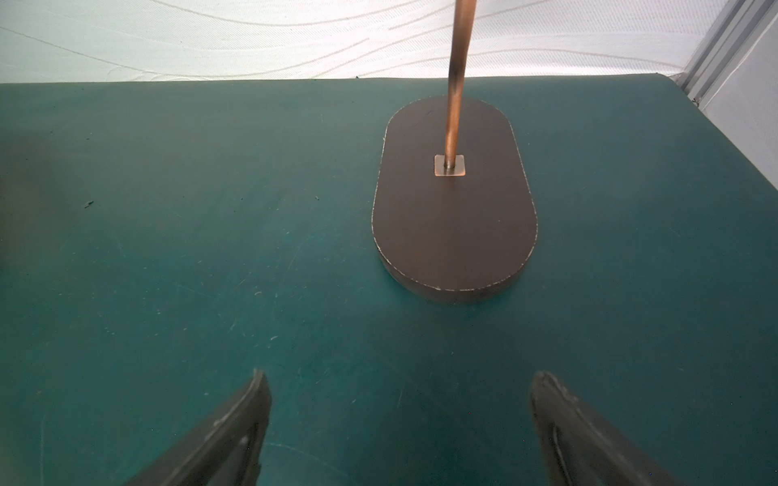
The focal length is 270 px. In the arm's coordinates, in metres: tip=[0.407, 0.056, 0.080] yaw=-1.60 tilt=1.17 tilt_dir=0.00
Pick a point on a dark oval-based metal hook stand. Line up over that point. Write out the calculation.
Dark oval-based metal hook stand: pixel (454, 218)
Going straight down, the gripper lands at: (402, 428)
Error right in the picture ≈ 0.040 m
Error up in the picture ≈ 0.124 m
Picture right, in the arm's axes = (cos(yaw), sin(yaw)) = (cos(-1.60), sin(-1.60)) = (-0.029, -1.000)
Picture up, in the arm's axes = (-sin(yaw), cos(yaw)) = (1.000, -0.029)
Move = error right × picture right + error up × picture up = 0.040 × (-0.029, -1.000) + 0.124 × (1.000, -0.029) = (0.123, -0.044) m
Goal = tip + move = (0.407, 0.056) + (0.123, -0.044) = (0.530, 0.012) m
Length of the move = √(0.123² + (-0.044)²) = 0.131 m
Lined up before moving (within 0.02 m)? 0.131 ≥ 0.02, so no
